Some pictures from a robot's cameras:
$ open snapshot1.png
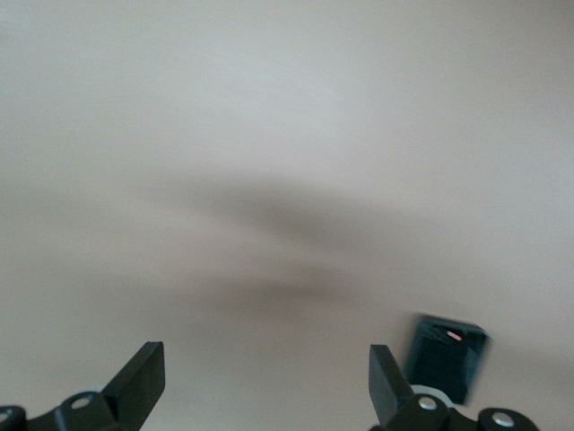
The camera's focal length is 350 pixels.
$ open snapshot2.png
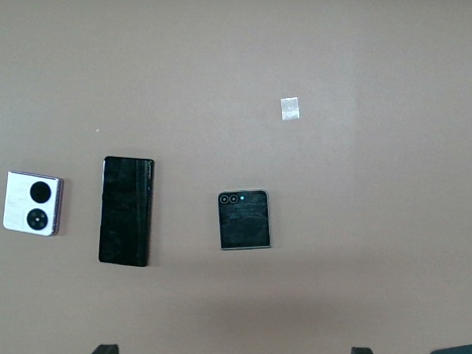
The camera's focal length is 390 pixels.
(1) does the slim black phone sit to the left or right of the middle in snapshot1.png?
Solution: Right.
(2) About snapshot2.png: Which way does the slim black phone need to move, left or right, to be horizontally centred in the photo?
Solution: Right.
